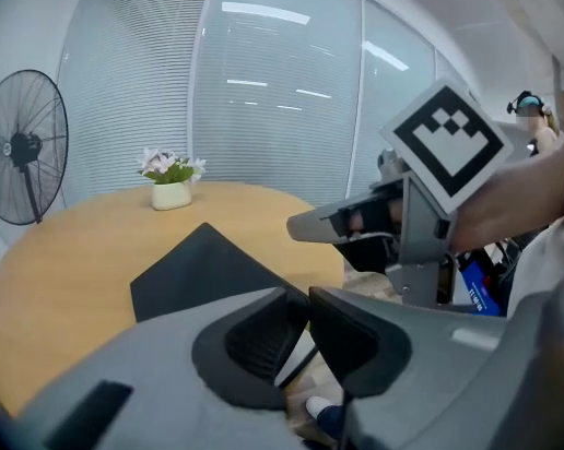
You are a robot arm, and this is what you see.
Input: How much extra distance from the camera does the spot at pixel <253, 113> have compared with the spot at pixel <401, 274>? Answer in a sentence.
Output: The spot at pixel <253, 113> is farther by 748 mm.
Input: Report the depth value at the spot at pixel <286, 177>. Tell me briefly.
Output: Somewhere near 1091 mm.
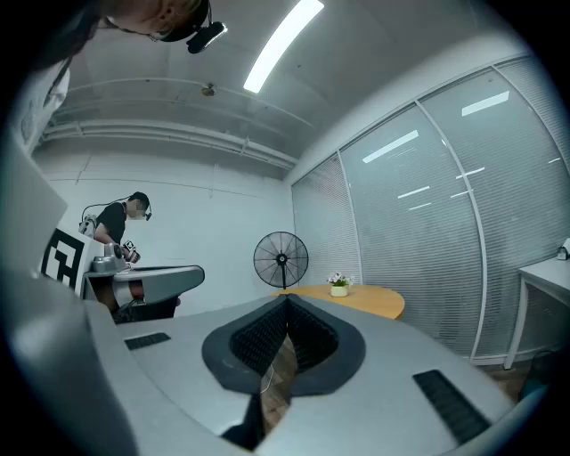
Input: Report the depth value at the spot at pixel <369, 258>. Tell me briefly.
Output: Somewhere near 1250 mm.
